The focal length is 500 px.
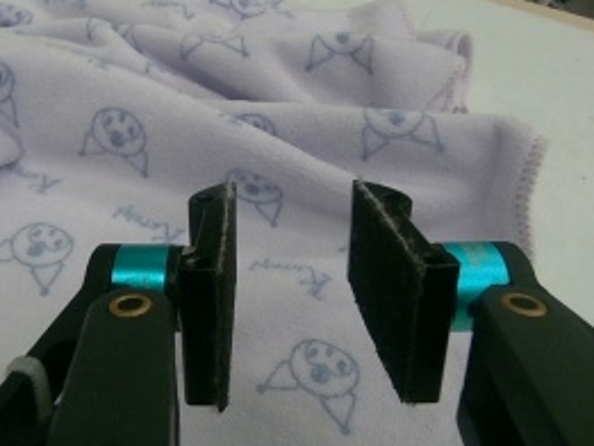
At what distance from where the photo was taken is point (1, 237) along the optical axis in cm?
15.9

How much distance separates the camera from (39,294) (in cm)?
15.0

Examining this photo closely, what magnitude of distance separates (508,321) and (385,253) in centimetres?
2.4

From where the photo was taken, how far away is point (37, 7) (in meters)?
0.22

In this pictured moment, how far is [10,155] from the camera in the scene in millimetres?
170

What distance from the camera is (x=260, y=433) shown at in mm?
137

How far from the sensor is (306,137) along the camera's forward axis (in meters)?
0.19

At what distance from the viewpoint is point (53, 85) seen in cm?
16.9

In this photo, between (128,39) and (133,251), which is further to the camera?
(128,39)

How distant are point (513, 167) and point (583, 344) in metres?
0.12

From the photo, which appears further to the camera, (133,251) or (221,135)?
(221,135)

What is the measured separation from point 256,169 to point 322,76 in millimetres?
59

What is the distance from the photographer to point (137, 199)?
0.577 ft

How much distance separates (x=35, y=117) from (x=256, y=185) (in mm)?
85

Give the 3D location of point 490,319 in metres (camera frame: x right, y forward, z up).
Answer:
(0.026, 0.071, -0.013)

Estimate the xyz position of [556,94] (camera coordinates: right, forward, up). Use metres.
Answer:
(0.141, 0.284, 0.071)

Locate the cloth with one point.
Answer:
(103, 162)
